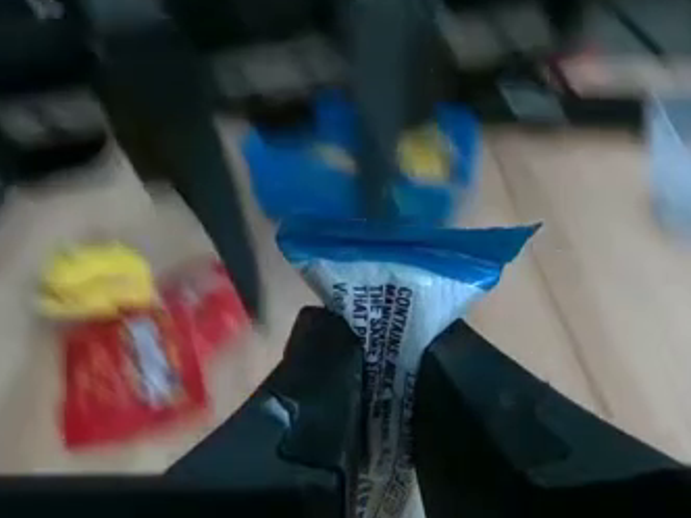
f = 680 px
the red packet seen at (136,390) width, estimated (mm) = 68
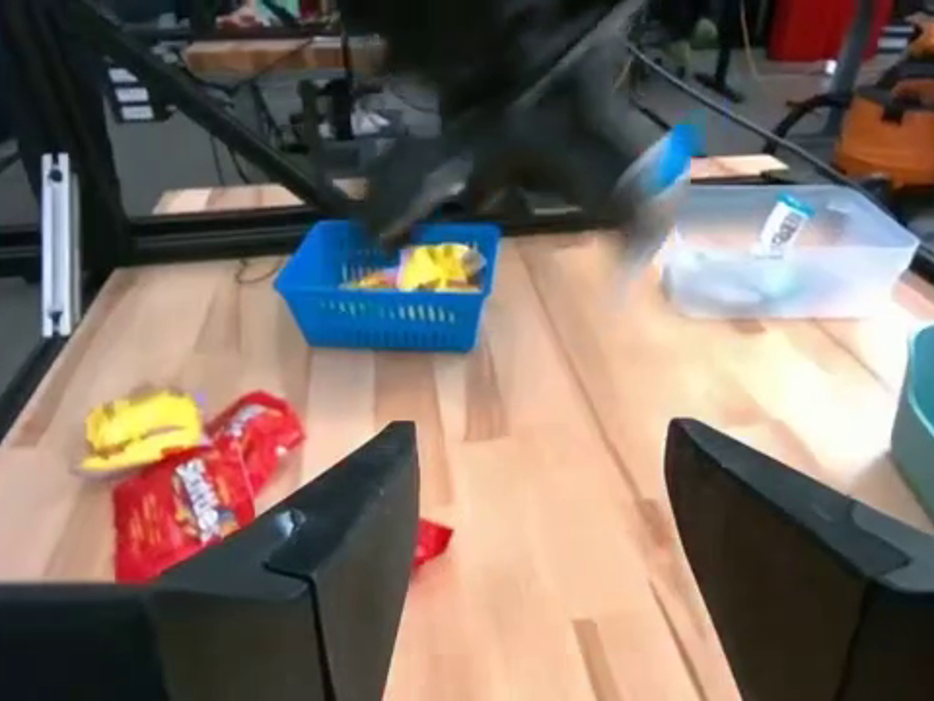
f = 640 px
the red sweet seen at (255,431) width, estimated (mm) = 45
